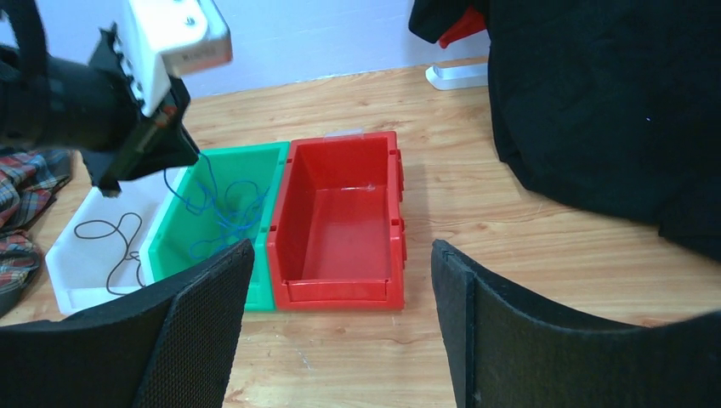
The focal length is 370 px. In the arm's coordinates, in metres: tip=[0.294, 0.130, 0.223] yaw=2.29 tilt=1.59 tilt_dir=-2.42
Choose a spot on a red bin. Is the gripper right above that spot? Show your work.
Red bin: pixel (340, 213)
Where the gripper would land: (398, 390)
Gap right in the image ~ -0.055 m
Gap up in the image ~ 0.193 m
Image right, in the arm's axes = (cos(yaw), sin(yaw)) = (cos(2.29), sin(2.29)) = (-0.659, 0.752)
Image up, in the arm's axes = (-sin(yaw), cos(yaw)) = (-0.752, -0.659)
Move = gap right * image right + gap up * image up = -0.055 * (-0.659, 0.752) + 0.193 * (-0.752, -0.659) = (-0.109, -0.169) m
New position = tip + move = (0.294, 0.130) + (-0.109, -0.169) = (0.185, -0.039) m
Length of the move = sqrt((-0.109)**2 + (-0.169)**2) = 0.201 m
Lined up (within 0.02 m)? 0.201 >= 0.02, so no
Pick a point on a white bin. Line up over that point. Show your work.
White bin: pixel (68, 256)
Where the gripper would land: (398, 390)
Gap right in the image ~ -0.336 m
Gap up in the image ~ 0.125 m
Image right, in the arm's axes = (cos(yaw), sin(yaw)) = (cos(2.29), sin(2.29)) = (-0.659, 0.752)
Image up, in the arm's axes = (-sin(yaw), cos(yaw)) = (-0.752, -0.659)
Move = gap right * image right + gap up * image up = -0.336 * (-0.659, 0.752) + 0.125 * (-0.752, -0.659) = (0.127, -0.335) m
New position = tip + move = (0.294, 0.130) + (0.127, -0.335) = (0.421, -0.205) m
Length of the move = sqrt(0.127**2 + (-0.335)**2) = 0.358 m
Lined up already (within 0.02 m)? 0.358 >= 0.02, so no
